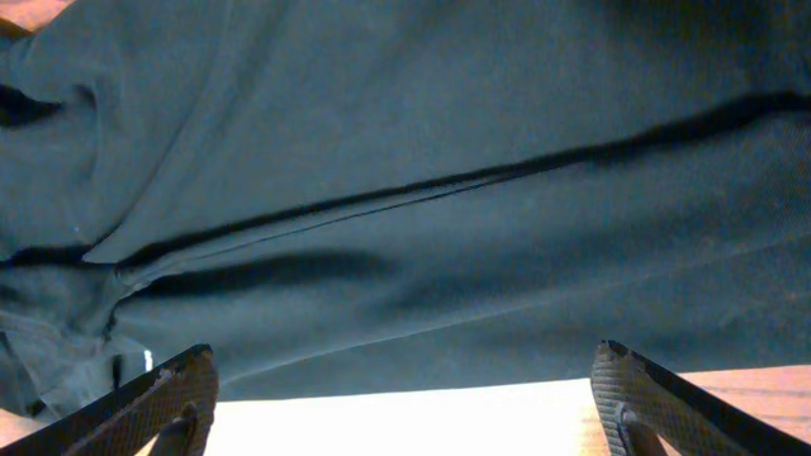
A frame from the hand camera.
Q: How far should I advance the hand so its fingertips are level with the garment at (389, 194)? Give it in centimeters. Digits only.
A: 13
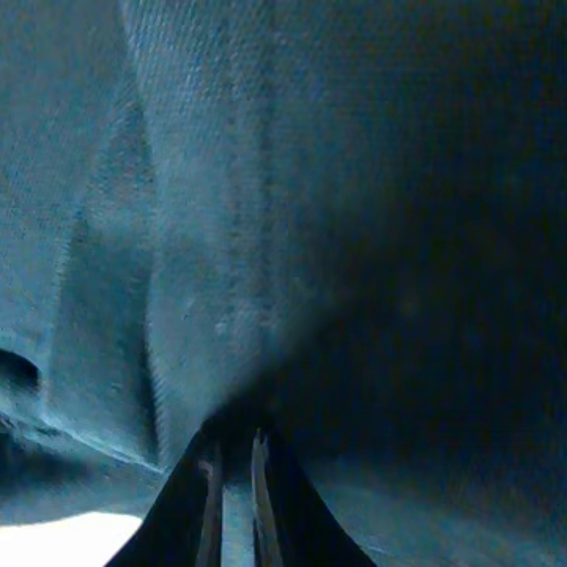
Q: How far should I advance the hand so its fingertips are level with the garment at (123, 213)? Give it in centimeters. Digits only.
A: 2
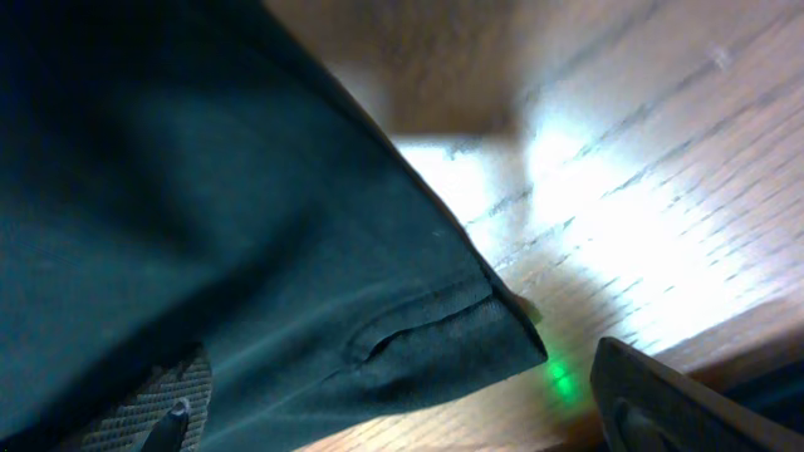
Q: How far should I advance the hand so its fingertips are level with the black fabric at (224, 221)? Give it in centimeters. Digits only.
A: 2
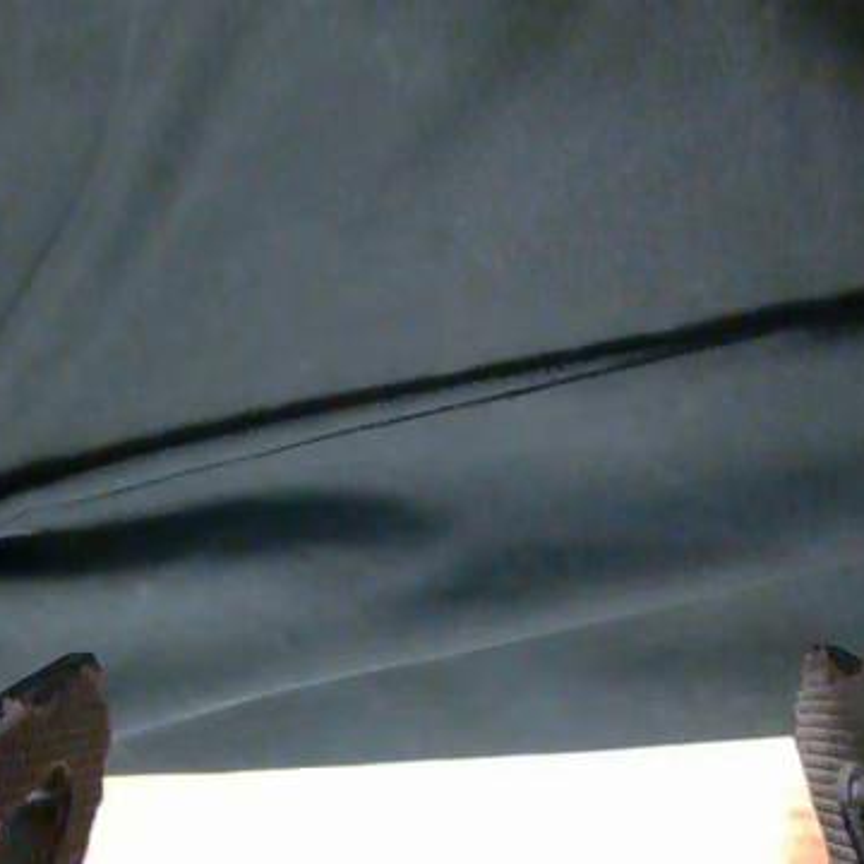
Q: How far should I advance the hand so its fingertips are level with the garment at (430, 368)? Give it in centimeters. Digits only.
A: 13
